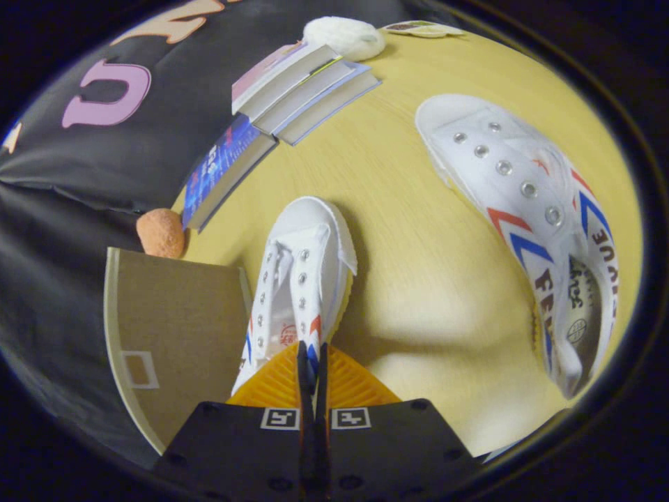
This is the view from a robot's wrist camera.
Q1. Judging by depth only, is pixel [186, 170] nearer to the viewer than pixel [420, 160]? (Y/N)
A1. N

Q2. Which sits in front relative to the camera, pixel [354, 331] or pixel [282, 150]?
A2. pixel [354, 331]

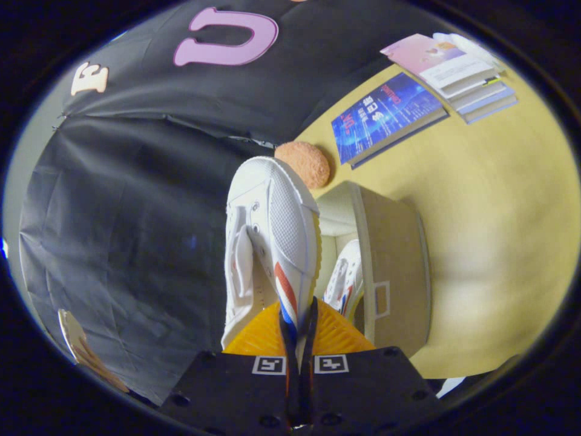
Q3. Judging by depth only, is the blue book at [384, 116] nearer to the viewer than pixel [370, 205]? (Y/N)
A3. N

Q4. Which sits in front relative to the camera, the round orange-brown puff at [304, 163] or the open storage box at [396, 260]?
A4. the open storage box

